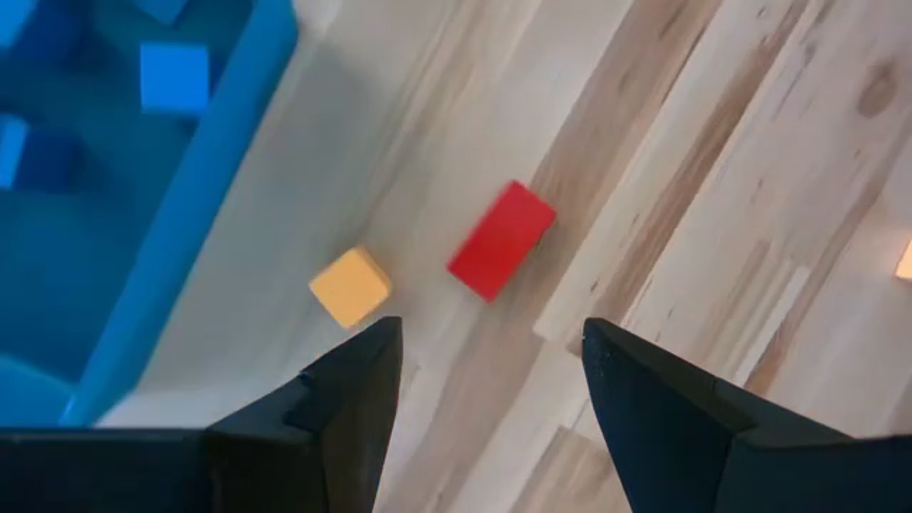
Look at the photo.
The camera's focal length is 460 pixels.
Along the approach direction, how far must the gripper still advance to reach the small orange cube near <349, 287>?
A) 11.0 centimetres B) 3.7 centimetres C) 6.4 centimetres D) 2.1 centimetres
A
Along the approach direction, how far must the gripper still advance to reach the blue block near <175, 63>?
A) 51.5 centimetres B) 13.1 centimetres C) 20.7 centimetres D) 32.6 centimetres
B
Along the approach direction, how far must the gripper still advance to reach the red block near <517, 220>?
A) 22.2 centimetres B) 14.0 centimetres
B
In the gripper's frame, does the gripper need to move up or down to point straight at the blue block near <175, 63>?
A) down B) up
B
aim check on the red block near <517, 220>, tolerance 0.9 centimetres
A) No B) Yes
A
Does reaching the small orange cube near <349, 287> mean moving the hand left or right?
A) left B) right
A
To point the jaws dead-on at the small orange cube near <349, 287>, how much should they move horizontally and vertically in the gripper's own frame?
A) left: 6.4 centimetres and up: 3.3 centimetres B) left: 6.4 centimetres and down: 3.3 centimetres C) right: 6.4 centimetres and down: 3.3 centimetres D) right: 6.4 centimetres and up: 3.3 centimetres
B
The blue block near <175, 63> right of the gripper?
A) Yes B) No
B
